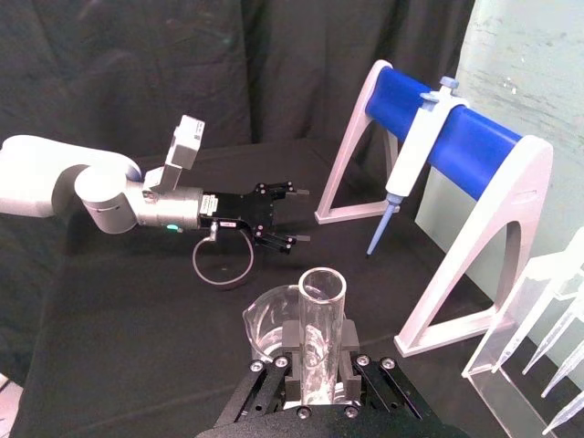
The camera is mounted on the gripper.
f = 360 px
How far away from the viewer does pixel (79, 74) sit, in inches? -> It's about 28.3 inches away.
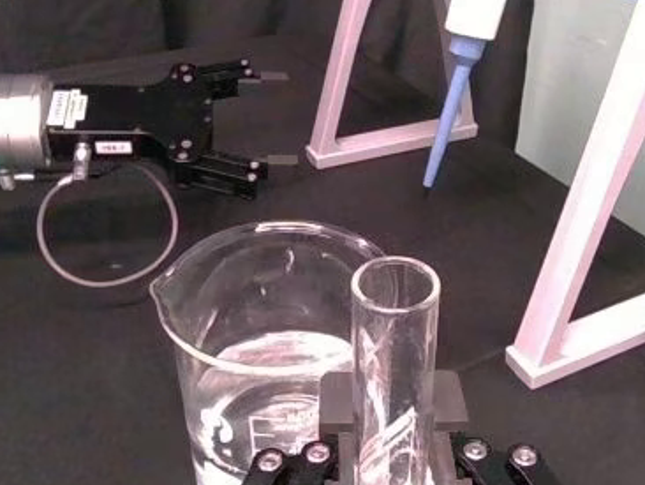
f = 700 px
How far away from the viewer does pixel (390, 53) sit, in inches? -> It's about 36.9 inches away.
